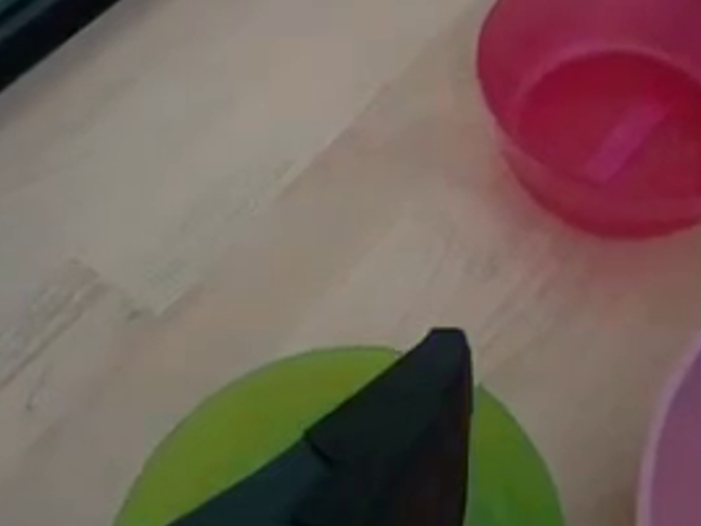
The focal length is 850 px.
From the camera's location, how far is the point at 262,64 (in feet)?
1.220

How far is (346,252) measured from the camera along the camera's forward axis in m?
0.322

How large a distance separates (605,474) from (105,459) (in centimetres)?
16.3

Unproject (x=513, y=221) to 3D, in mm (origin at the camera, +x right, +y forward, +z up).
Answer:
(62, 318, 16)

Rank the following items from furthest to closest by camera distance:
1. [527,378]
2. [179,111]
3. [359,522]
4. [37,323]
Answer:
[179,111]
[37,323]
[527,378]
[359,522]

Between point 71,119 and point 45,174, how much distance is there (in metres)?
0.027

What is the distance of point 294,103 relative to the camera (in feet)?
1.179

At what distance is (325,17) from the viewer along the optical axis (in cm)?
38.0

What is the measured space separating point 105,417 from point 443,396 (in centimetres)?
24.1

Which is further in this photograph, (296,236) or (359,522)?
(296,236)

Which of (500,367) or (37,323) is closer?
(500,367)

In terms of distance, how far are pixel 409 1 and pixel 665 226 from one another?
159mm

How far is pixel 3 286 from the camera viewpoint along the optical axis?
0.336 metres

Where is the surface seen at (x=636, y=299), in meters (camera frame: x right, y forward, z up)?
(0.103, 0.295, -0.014)

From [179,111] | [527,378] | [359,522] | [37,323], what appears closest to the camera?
[359,522]

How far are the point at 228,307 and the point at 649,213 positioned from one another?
0.505ft

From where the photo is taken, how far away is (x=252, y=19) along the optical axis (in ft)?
1.261

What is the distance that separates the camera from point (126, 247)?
1.104ft

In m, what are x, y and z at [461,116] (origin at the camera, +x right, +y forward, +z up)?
(0.046, 0.344, 0.060)

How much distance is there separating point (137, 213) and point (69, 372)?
0.065m

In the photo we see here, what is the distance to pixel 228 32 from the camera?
383mm

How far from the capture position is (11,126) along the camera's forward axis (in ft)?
1.222

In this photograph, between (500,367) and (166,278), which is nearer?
(500,367)
